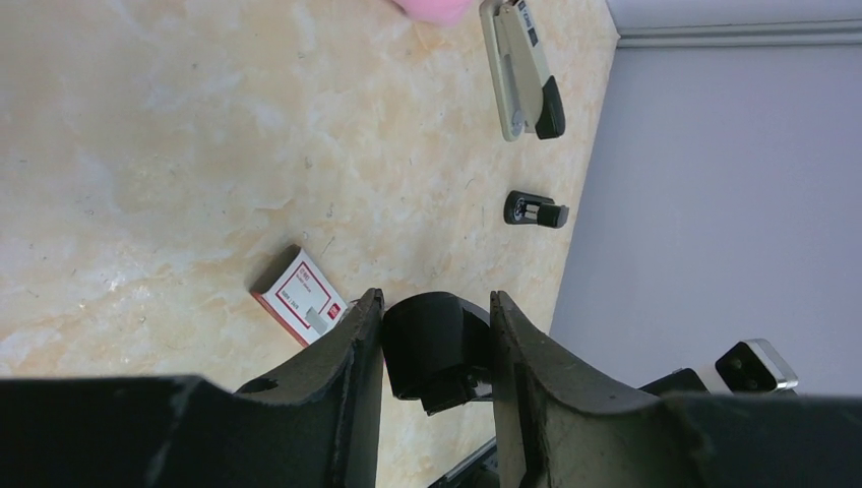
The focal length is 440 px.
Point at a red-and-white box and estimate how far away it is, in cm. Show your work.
Location: (300, 300)
Edge pixels: (279, 321), (326, 279)
Span in the image = √((326 − 279)² + (321 − 279)²) = 63 px
Actual span ≈ 4.0 cm
Distance from the camera = focal length × actual span ÷ span in the image = 440 × 4.0 ÷ 63 = 27.9 cm
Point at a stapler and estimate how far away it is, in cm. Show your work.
Location: (525, 83)
Edge pixels: (492, 74), (546, 64)
Span in the image = √((546 − 492)² + (74 − 64)²) = 55 px
Actual span ≈ 5.3 cm
Distance from the camera = focal length × actual span ÷ span in the image = 440 × 5.3 ÷ 55 = 42.4 cm
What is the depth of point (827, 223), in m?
0.667
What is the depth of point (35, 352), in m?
0.180
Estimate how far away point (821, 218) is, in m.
0.671
